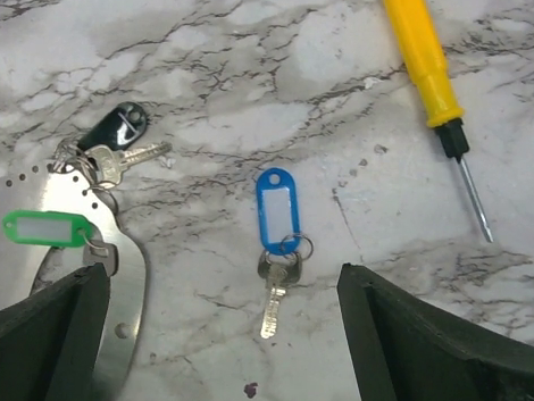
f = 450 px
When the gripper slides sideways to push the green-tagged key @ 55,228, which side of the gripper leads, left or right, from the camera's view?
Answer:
Left
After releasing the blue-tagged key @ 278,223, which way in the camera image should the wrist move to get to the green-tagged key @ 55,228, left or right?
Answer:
Left
